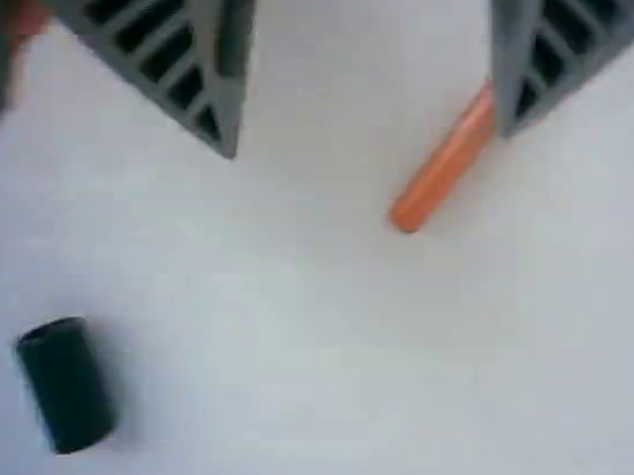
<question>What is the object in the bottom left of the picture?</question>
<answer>It's a dark, nearly black cylinder lying on its side.</answer>
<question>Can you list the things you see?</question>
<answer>I see a dark cylinder, an orange stick, my grey gripper fingers, a pale surface, and a blurry reddish item at the top left edge.</answer>
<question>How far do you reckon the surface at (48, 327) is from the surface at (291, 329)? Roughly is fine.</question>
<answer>4 in</answer>
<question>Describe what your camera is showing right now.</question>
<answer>My two grey, slotted gripper fingers reach in from the top over a pale surface, with a dark cylinder at the lower left, an orange stick near the right finger, and something reddish blurred at the top left corner.</answer>
